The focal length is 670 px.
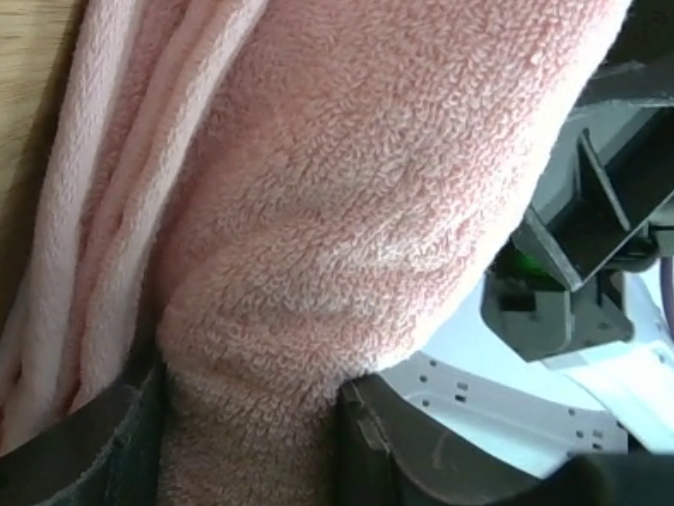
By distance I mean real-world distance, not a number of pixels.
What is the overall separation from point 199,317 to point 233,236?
1.5 centimetres

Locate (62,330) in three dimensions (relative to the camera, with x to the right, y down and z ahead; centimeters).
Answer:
(-4.6, 1.3, 10.9)

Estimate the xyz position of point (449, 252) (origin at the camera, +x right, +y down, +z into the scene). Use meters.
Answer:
(0.018, 0.000, 0.113)

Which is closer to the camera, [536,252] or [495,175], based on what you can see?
[495,175]

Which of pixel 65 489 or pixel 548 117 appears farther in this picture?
pixel 548 117

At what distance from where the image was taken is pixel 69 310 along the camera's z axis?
0.360 ft

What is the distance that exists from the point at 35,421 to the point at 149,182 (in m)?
0.047

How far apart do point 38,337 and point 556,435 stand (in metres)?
0.455

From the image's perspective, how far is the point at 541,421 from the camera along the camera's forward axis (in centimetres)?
50.1

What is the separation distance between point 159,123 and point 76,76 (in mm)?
15

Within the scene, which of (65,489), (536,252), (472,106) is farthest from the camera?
(536,252)

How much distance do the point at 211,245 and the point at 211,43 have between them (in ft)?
0.106

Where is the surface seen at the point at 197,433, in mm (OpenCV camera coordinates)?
(-24, 32, 115)

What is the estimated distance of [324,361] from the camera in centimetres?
11.1

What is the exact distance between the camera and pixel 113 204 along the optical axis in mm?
108

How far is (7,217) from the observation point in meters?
0.096

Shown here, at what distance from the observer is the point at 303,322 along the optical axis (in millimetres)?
110

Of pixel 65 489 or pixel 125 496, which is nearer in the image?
pixel 65 489

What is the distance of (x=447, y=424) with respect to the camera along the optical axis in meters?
0.489

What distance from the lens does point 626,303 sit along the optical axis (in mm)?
375

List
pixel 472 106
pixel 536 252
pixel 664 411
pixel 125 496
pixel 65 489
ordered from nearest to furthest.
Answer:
pixel 65 489 → pixel 125 496 → pixel 472 106 → pixel 536 252 → pixel 664 411

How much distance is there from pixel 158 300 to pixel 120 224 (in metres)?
0.017

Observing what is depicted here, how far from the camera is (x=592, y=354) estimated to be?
15.03 inches
